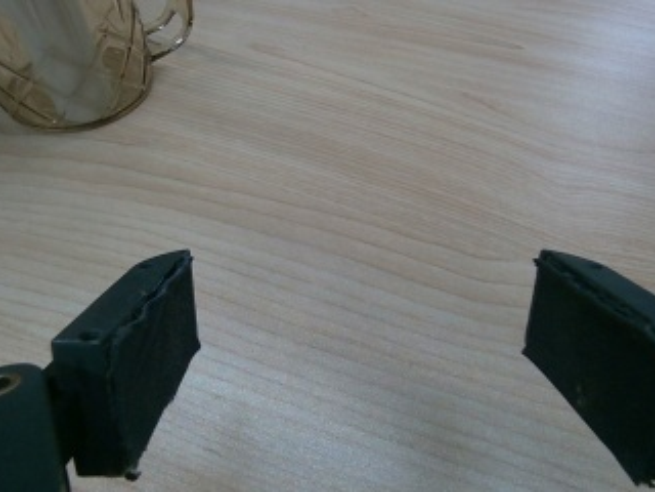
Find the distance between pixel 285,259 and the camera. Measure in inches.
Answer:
6.3 inches
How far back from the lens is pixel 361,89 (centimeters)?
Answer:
22.2 centimeters
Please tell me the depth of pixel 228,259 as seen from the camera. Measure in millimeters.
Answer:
160 millimeters
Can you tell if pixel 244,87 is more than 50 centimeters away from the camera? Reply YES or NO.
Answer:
NO
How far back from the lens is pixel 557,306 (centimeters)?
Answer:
8.5 centimeters
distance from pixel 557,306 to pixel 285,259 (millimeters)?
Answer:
96 millimeters
